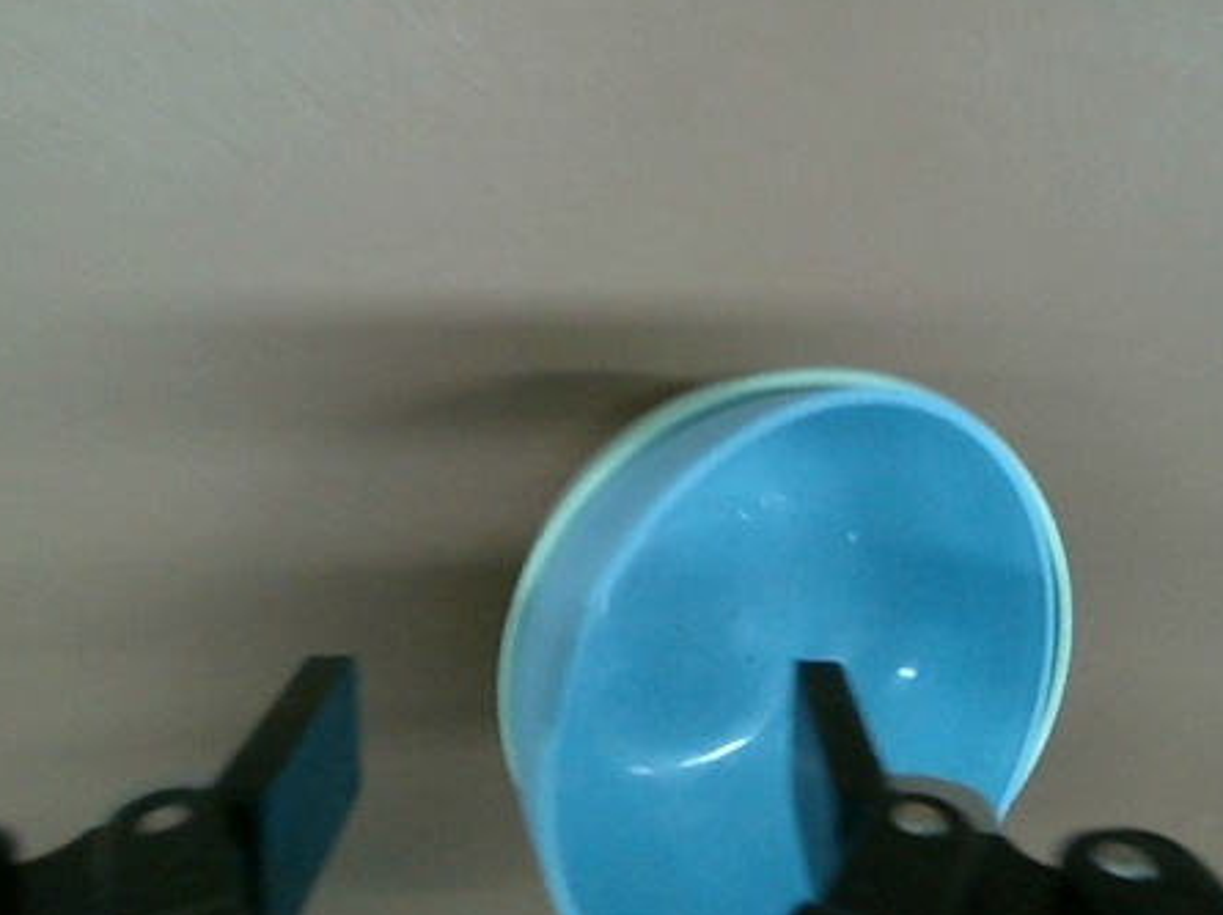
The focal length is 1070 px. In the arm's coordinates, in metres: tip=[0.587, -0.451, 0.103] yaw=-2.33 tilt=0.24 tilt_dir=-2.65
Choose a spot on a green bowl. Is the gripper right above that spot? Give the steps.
Green bowl: pixel (531, 575)
Going straight down, the gripper lands at: (503, 489)
Gap right in the picture ≈ 0.005 m
Gap up in the picture ≈ -0.016 m
Picture right, in the arm's axes = (cos(yaw), sin(yaw)) = (cos(-2.33), sin(-2.33)) = (-0.688, -0.725)
Picture up, in the arm's axes = (-sin(yaw), cos(yaw)) = (0.725, -0.688)
Move = gap right · picture right + gap up · picture up = 0.005 · (-0.688, -0.725) + (-0.016) · (0.725, -0.688) = (-0.015, 0.007) m
New position = tip + move = (0.587, -0.451) + (-0.015, 0.007) = (0.572, -0.444) m
Distance to move = √((-0.015)² + 0.007²) = 0.017 m
Lined up (within 0.02 m)? 0.017 < 0.02, so yes
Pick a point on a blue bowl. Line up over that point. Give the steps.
Blue bowl: pixel (828, 581)
Going straight down, the gripper lands at: (503, 489)
Gap right in the picture ≈ 0.079 m
Gap up in the picture ≈ -0.025 m
Picture right, in the arm's axes = (cos(yaw), sin(yaw)) = (cos(-2.33), sin(-2.33)) = (-0.688, -0.725)
Picture up, in the arm's axes = (-sin(yaw), cos(yaw)) = (0.725, -0.688)
Move = gap right · picture right + gap up · picture up = 0.079 · (-0.688, -0.725) + (-0.025) · (0.725, -0.688) = (-0.072, -0.040) m
New position = tip + move = (0.587, -0.451) + (-0.072, -0.040) = (0.515, -0.491) m
Distance to move = √((-0.072)² + (-0.040)²) = 0.082 m
Lined up already (within 0.02 m)? 0.082 ≥ 0.02, so no
